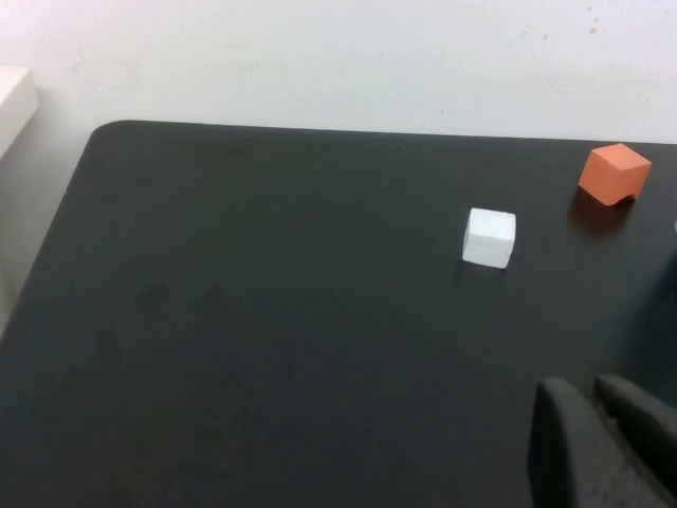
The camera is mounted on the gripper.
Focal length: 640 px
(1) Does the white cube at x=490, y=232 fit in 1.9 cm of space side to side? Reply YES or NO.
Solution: NO
